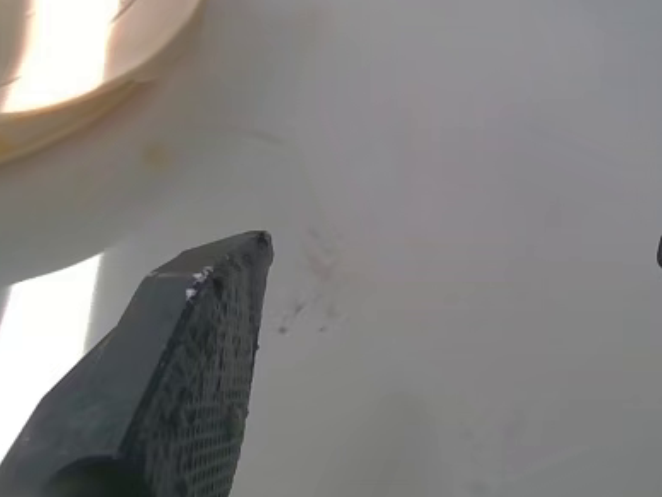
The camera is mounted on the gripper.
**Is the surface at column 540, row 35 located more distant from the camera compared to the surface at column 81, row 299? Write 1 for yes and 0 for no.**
1

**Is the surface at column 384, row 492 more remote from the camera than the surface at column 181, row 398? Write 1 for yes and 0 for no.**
1

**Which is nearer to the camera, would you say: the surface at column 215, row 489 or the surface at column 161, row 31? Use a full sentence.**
Looking at the surface at column 215, row 489 and the surface at column 161, row 31, the camera sits closer to the surface at column 215, row 489.

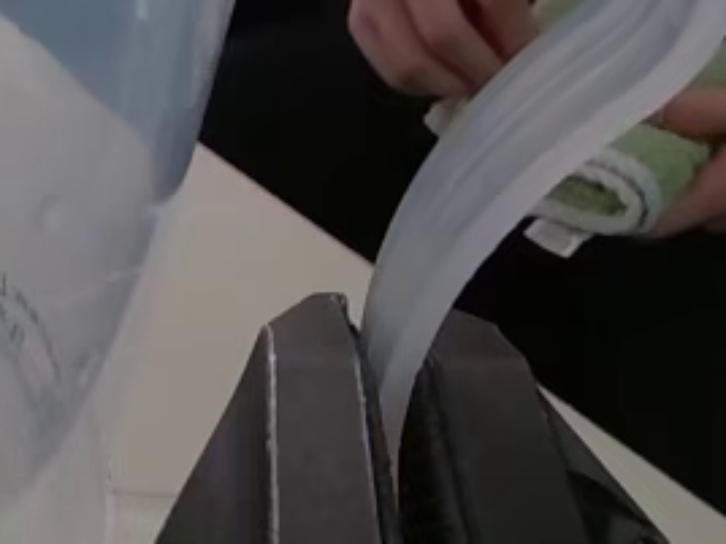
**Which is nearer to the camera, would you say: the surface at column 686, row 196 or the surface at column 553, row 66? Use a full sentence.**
Looking at the surface at column 686, row 196 and the surface at column 553, row 66, the camera sits closer to the surface at column 553, row 66.

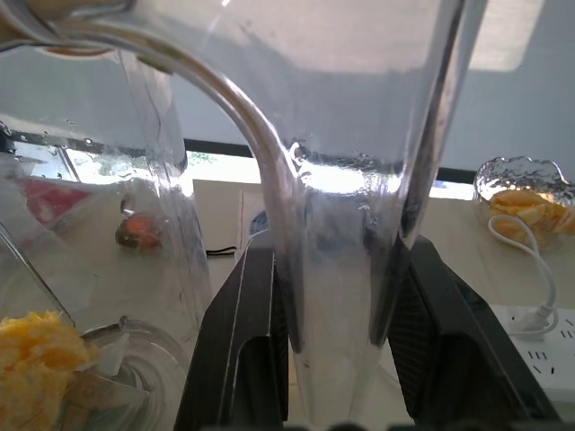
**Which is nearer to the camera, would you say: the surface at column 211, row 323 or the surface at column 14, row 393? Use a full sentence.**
Looking at the surface at column 211, row 323 and the surface at column 14, row 393, the camera sits closer to the surface at column 211, row 323.

